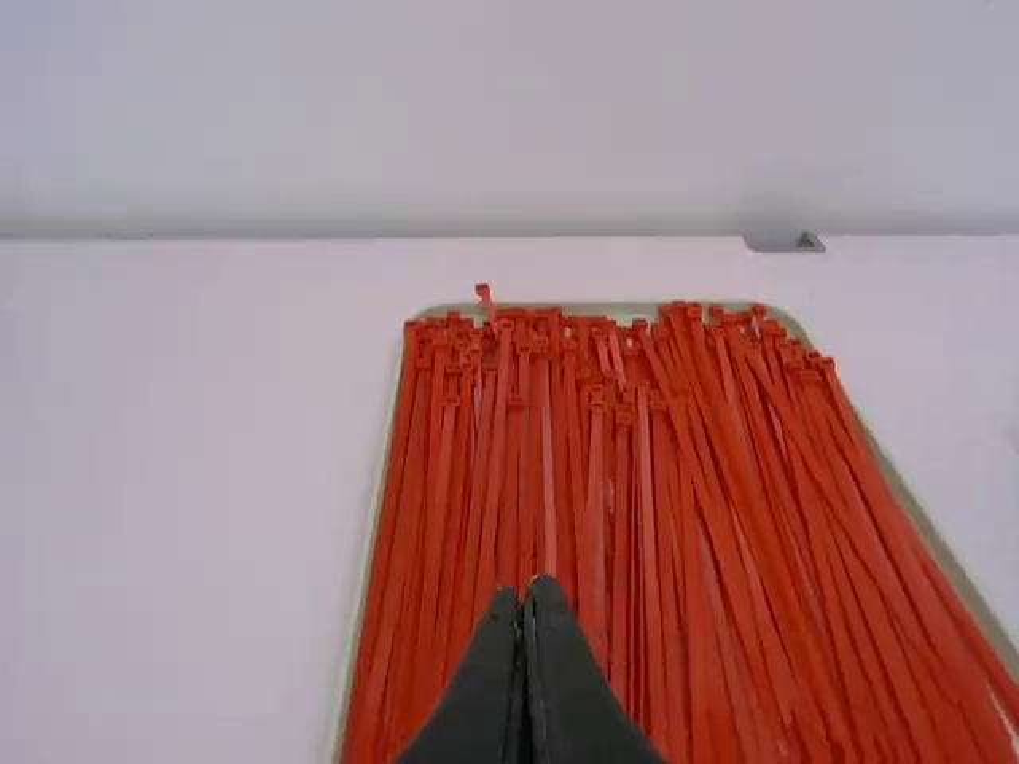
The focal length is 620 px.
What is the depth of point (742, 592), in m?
0.261
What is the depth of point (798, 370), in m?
0.372
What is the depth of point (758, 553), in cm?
27.7
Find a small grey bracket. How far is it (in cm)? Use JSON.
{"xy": [758, 242], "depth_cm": 55.7}
